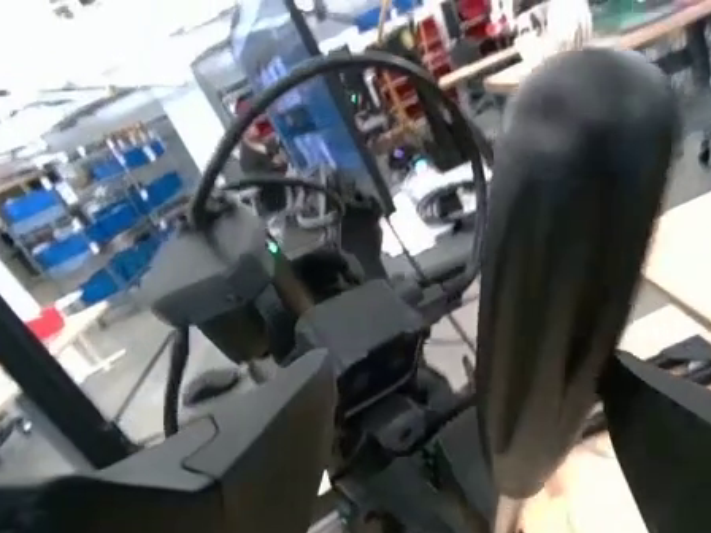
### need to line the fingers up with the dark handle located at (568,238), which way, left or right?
Right

